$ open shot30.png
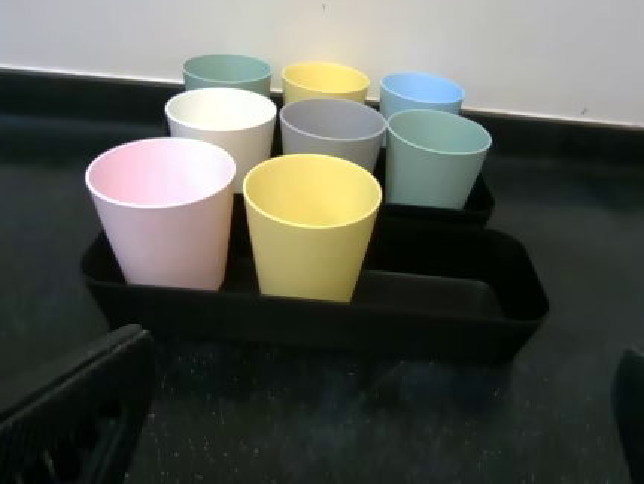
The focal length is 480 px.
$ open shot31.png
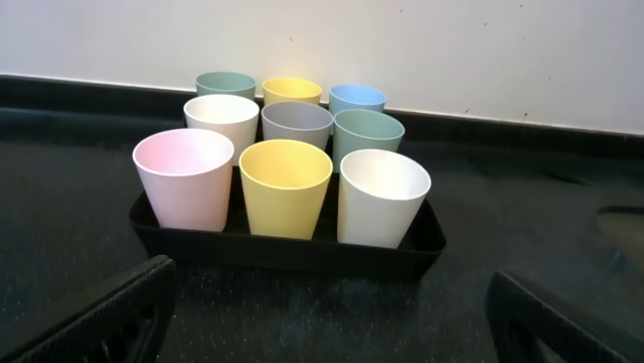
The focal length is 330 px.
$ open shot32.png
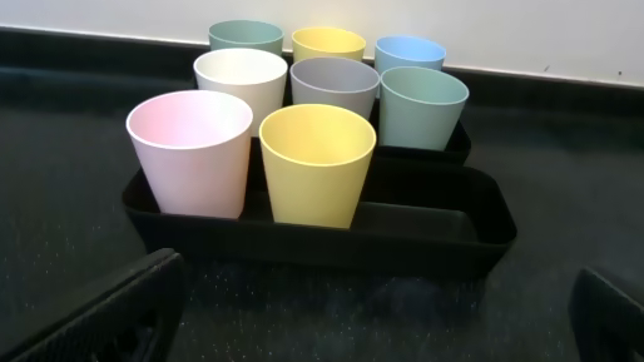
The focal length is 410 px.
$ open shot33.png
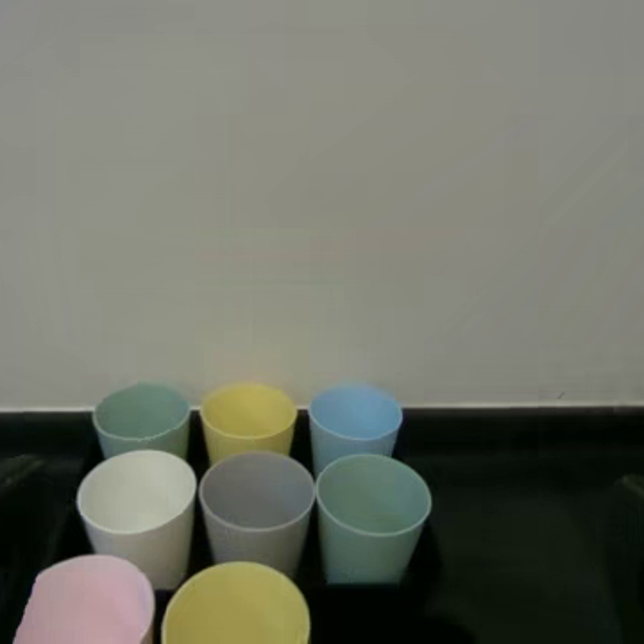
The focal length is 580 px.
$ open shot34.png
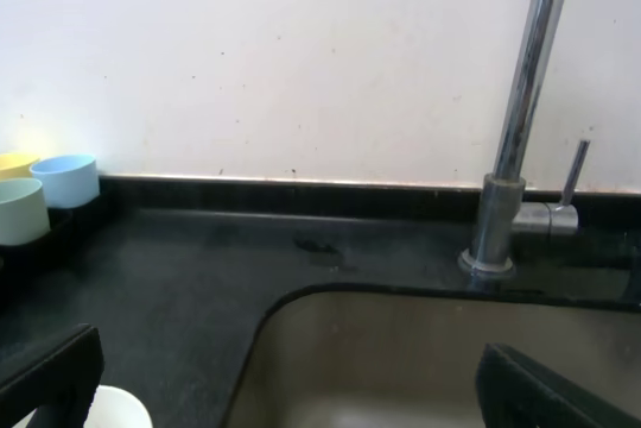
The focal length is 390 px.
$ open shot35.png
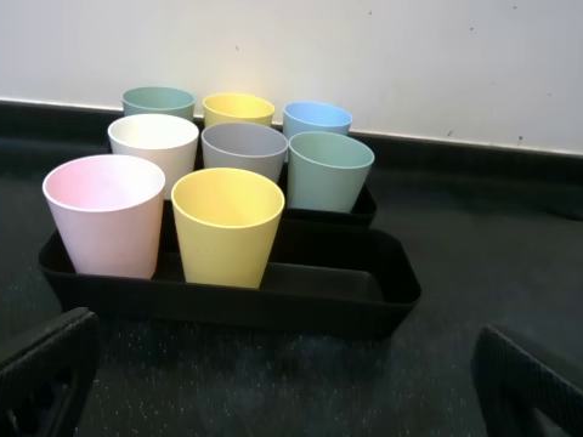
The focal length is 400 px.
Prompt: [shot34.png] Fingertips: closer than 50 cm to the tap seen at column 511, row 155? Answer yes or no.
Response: Yes

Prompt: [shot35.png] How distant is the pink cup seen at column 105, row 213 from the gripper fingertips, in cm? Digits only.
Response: 16.7

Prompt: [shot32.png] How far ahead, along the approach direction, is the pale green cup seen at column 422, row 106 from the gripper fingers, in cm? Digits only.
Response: 23.3

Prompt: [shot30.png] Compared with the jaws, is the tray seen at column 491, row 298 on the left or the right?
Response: right

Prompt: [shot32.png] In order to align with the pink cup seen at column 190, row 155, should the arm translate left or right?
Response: left

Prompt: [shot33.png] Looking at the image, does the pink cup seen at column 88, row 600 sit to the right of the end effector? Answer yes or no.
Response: No

